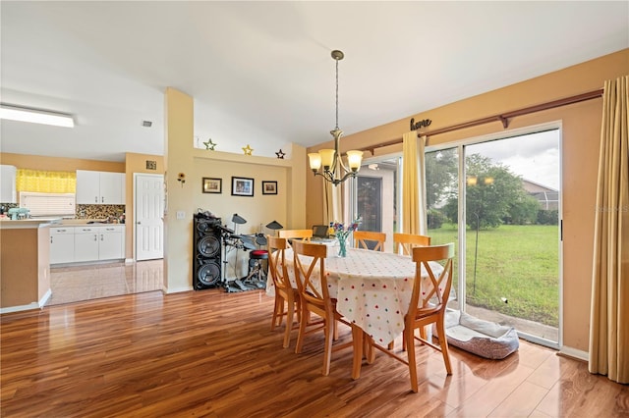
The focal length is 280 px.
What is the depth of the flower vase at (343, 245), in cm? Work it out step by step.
Endpoints: (342, 236), (343, 257)
Real span: about 20.4 cm
Span in the image = sqrt((343 - 342)^2 + (257 - 236)^2) = 21 px
Distance from the camera = focal length * real span / span in the image = 280 * 20.4 / 21 = 272.0 cm
